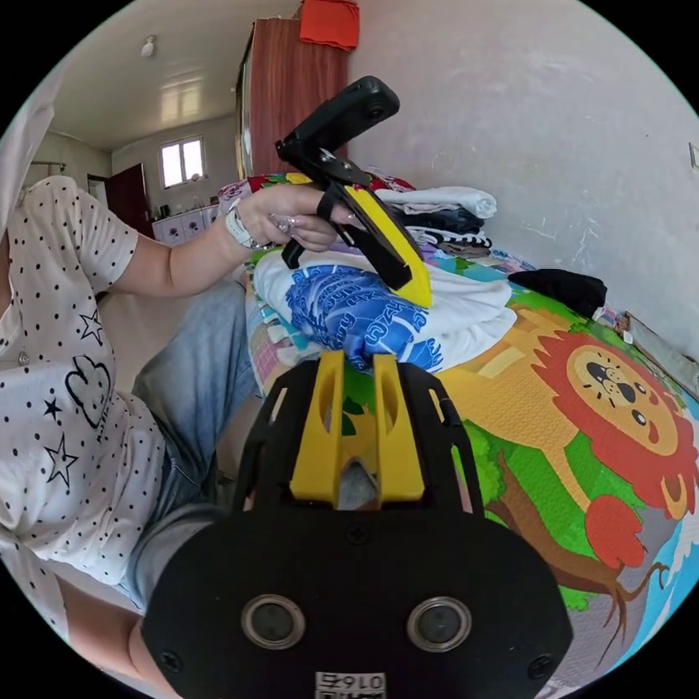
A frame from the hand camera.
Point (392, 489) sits 5.8 centimetres from the camera.
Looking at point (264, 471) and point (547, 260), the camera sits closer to point (264, 471).
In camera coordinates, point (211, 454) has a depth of 46.0 centimetres.
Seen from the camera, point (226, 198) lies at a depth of 88.3 centimetres.
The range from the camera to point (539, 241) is 70.1 centimetres.
